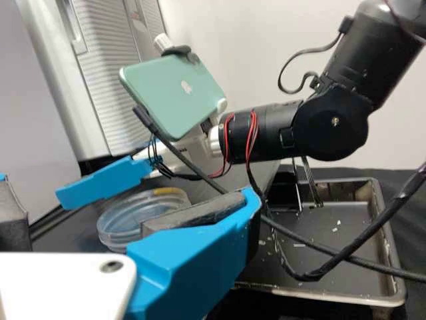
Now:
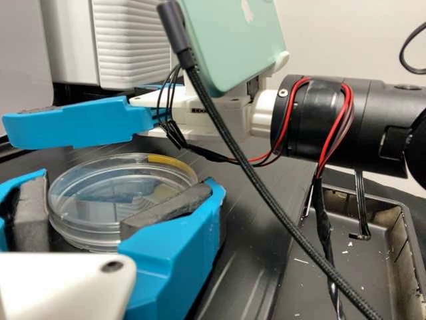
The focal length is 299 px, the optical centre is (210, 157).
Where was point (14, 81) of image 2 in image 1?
[52, 168]
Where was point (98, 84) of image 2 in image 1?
[110, 153]
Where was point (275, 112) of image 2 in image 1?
[220, 139]
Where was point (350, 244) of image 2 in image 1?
[339, 222]
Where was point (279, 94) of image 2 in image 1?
[219, 127]
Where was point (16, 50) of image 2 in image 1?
[49, 147]
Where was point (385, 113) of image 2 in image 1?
[276, 122]
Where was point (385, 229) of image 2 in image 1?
[367, 202]
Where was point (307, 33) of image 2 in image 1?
[261, 68]
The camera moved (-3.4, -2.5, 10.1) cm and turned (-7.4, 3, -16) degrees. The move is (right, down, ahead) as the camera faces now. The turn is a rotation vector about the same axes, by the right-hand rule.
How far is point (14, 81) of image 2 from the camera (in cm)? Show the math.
Match in image 1: (52, 168)
Lens distortion: small
Without the rotation = (52, 168) rotated by (7.4, -3, 16) degrees = (38, 81)
Disparity in x = 38 - 14 = 24 px
Pixels from centre = 38 - 210 = -172 px
Depth = (focal length × move right - pixels from centre × move ahead) / disparity = (299 × (-3.4) - (-172) × 10.1) / 24 = (-1016.6 - (-1737.2)) / 24 = 720.6 / 24 = 30.0 cm
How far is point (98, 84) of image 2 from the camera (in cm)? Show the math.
Match in image 1: (110, 153)
Lens distortion: small
Without the rotation = (110, 153) rotated by (7.4, -3, 16) degrees = (101, 83)
Disparity in x = 101 - 98 = 3 px, too small to triangulate
Estimated depth ≈ 36.0 cm
